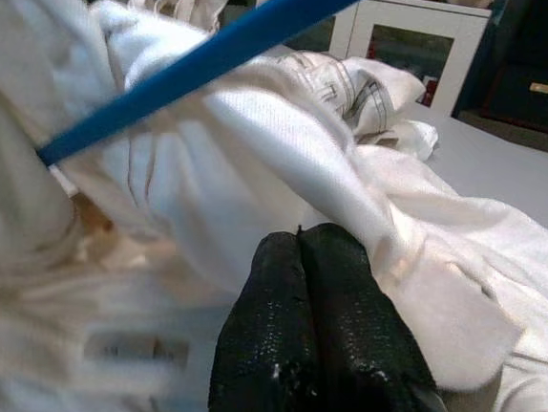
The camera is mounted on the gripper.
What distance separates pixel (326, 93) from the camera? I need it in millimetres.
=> 390
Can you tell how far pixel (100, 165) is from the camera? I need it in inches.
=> 5.3
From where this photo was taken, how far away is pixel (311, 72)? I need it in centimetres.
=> 39.0
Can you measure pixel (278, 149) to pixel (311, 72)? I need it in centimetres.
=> 32.7
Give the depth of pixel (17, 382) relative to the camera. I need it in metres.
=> 0.170
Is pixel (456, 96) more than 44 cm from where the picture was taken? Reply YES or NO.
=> YES
